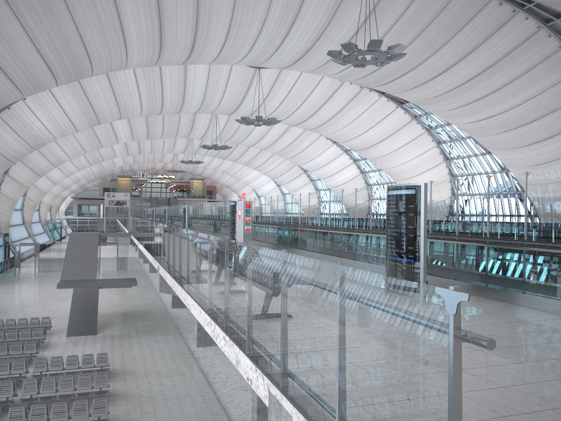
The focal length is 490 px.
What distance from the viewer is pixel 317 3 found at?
90.0ft

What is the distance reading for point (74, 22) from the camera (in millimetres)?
24212

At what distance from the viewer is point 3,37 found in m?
23.2

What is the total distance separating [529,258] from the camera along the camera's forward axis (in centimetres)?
730

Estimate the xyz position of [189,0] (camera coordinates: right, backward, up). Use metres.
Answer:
(-4.78, -25.44, 10.96)

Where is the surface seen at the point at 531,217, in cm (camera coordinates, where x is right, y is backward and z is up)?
(471, -915, -12)

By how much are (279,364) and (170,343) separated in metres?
21.2

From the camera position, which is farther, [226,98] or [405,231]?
[226,98]

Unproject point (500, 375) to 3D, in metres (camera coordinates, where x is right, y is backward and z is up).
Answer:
(1.86, -4.11, -1.40)

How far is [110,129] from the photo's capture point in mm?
59795

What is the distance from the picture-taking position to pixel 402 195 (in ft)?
27.1

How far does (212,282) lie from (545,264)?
15.7 ft

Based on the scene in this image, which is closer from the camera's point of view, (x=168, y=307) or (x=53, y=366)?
(x=53, y=366)

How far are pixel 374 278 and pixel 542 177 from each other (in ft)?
25.9

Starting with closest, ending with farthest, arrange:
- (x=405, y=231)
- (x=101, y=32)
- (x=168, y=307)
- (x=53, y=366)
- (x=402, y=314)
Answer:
(x=402, y=314), (x=405, y=231), (x=53, y=366), (x=101, y=32), (x=168, y=307)

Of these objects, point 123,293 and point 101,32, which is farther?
point 123,293

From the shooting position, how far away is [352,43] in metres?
23.0

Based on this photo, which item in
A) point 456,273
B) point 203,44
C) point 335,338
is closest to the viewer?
point 335,338

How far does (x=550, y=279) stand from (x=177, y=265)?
20.9 feet

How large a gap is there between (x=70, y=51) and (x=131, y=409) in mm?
19210

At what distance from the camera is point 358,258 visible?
12307 mm

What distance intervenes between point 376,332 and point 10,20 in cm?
2588

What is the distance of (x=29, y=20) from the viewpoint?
23081 mm
